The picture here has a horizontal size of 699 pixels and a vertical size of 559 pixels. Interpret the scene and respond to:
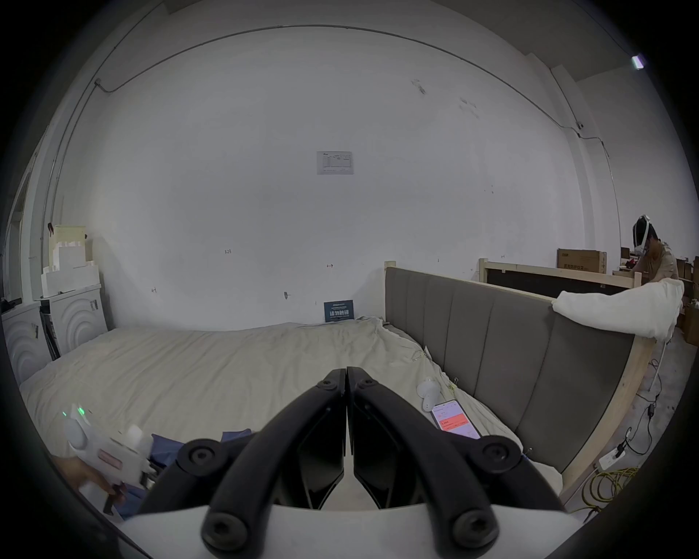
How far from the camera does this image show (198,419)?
0.369m

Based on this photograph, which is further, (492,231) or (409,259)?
(492,231)

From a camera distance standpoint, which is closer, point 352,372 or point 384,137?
point 352,372

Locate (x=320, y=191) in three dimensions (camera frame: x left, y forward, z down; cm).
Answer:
(17.3, 113.5, -52.0)

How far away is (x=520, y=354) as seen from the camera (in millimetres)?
299

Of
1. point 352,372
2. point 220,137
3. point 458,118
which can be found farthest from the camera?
point 458,118

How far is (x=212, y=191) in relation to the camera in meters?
1.001

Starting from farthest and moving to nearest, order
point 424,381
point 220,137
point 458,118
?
point 458,118 → point 220,137 → point 424,381

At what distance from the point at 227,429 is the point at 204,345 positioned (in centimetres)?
62.1

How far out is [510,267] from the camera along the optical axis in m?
1.139

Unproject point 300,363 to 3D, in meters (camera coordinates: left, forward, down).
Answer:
(0.184, 0.709, 0.307)

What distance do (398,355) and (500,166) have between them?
185.9 cm

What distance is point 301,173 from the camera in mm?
1098

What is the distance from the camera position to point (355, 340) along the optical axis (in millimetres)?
885

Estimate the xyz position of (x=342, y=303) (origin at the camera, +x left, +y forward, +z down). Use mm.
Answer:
(46, 1240, 142)

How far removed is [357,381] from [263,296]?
3.857ft

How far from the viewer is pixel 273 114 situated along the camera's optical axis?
3.284 ft

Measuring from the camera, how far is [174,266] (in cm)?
100.4

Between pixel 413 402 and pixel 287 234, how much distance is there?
1029 millimetres

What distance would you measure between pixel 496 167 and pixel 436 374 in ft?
5.959

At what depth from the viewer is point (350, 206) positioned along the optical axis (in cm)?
117.9

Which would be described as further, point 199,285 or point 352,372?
point 199,285

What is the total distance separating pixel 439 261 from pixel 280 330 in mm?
1099
